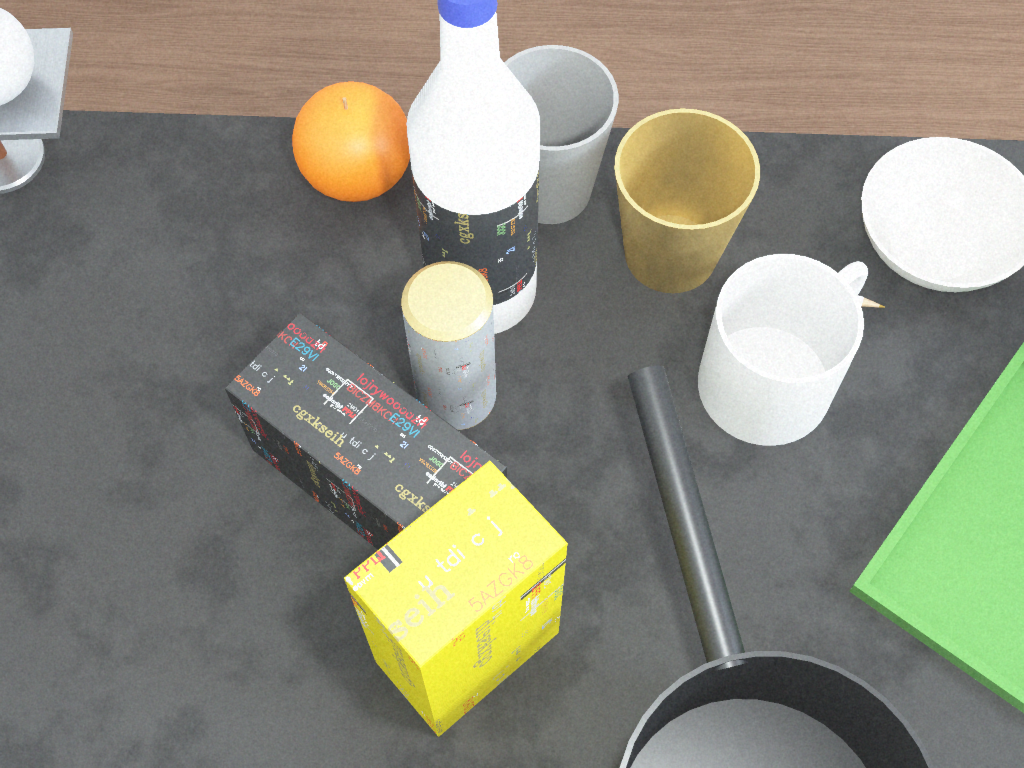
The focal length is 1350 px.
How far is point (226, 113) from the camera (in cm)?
203.1
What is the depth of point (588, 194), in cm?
94.3
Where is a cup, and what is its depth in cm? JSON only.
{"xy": [682, 189], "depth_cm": 93.1}
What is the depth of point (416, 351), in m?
0.799
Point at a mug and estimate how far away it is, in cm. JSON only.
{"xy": [782, 339], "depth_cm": 91.1}
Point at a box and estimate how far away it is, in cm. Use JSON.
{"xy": [349, 433], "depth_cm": 78.2}
